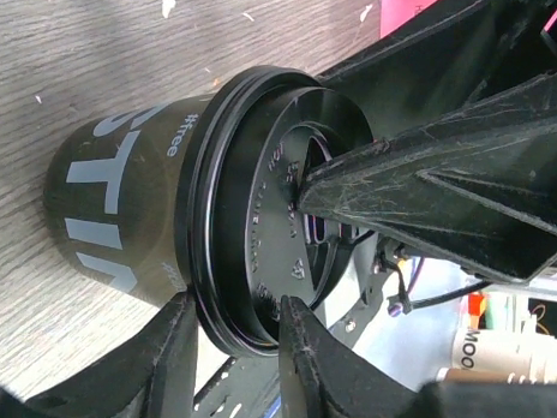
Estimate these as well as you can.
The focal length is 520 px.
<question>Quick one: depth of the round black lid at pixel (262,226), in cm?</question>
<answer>13.8 cm</answer>
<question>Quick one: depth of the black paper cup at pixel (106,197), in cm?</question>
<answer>15.8 cm</answer>
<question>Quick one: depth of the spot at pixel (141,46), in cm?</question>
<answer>22.7 cm</answer>
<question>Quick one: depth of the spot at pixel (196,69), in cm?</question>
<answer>25.9 cm</answer>
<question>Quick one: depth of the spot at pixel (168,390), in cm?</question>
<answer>8.6 cm</answer>
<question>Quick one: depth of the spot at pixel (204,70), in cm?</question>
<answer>26.5 cm</answer>
